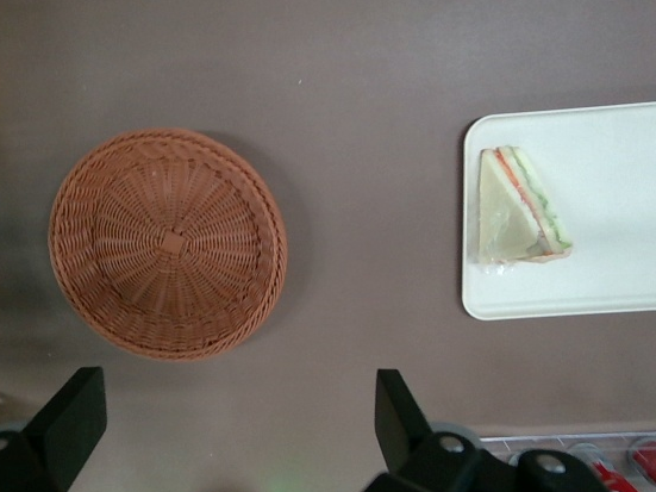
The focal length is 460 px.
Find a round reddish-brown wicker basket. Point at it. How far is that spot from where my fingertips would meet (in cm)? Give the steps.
Where the fingertips would meet: pixel (243, 375), depth ≈ 16.3 cm
Round reddish-brown wicker basket: pixel (168, 238), depth ≈ 60.0 cm
Forward = object depth - fingertip depth = 60.0 - 16.3 = 43.7 cm
Right of the fingertips ≈ -13.0 cm
Down from the fingertips ≈ -3.8 cm
Total distance = sqrt(forward^2 + right^2 + down^2) = sqrt(43.7^2 + (-13.0)^2 + (-3.8)^2) = 45.8 cm
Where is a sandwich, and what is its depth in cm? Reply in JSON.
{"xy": [519, 226], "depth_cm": 52.2}
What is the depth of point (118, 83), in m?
0.569
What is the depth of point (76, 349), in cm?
65.9
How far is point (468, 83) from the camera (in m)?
0.551
